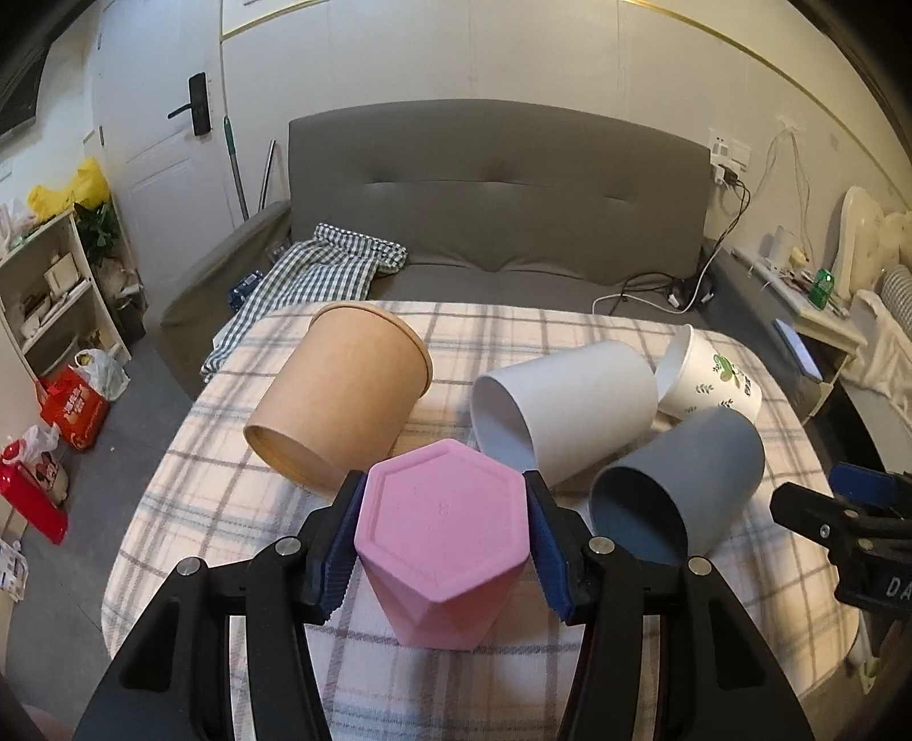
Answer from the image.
Input: In a per-half count of items, which half's total, right or left, does the grey cup @ (713, 482) add to? Return JSON.
Output: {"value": "right"}
Input: Turn the picture a quarter turn counterclockwise: would the brown paper cup @ (334, 412) be below or above the white cup @ (695, 377)? Return JSON.
Output: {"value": "below"}
Input: On a slide of this picture viewed from its printed side, which way from the white cup @ (695, 377) is the pink hexagonal cup @ (442, 536), left or right? Return JSON.
Output: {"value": "left"}
Input: Under the rule 'ignore the pink hexagonal cup @ (442, 536) unless it is the nearer of it and the white cup @ (695, 377) to the lens', is the pink hexagonal cup @ (442, 536) ignored? Return JSON.
Output: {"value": "no"}
Input: For the pink hexagonal cup @ (442, 536) and the brown paper cup @ (334, 412) to be equally far from the camera by moving only the brown paper cup @ (334, 412), should the brown paper cup @ (334, 412) go toward the camera or away from the camera? Return JSON.
Output: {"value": "toward the camera"}
Input: Which way, leftward or rightward in the camera's view, must the pink hexagonal cup @ (442, 536) be slid to knock into the grey cup @ (713, 482)? Return JSON.
Output: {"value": "rightward"}
